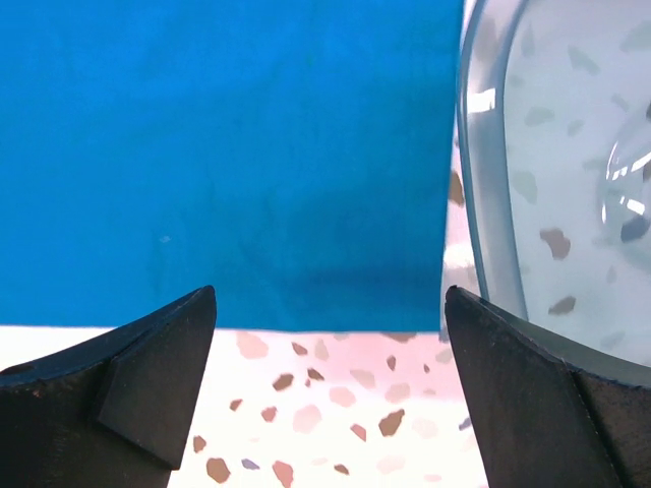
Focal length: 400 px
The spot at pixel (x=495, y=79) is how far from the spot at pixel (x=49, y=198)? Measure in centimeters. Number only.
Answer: 23.7
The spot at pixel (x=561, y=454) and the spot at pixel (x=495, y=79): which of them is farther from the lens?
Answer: spot at pixel (x=495, y=79)
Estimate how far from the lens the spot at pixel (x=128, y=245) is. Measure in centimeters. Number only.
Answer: 21.5
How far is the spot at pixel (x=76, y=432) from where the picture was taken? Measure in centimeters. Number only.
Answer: 6.9
